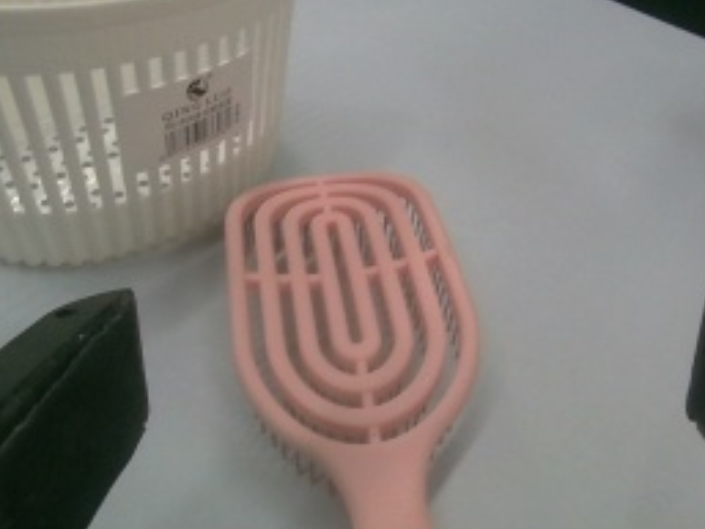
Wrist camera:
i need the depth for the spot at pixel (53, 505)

6.8 cm.

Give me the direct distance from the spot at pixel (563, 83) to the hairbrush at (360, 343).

27.8 cm.

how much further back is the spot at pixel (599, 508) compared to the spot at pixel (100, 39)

3.1 cm.

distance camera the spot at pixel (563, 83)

37.8 cm.

